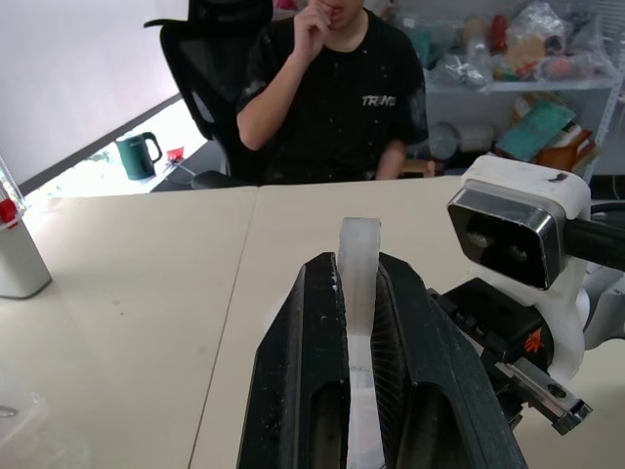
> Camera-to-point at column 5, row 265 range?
Approx. 42.4 centimeters.
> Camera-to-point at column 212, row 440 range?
Approx. 29.1 centimeters.
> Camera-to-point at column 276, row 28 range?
Approx. 84.4 centimeters.
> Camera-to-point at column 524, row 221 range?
Approx. 13.8 centimeters.
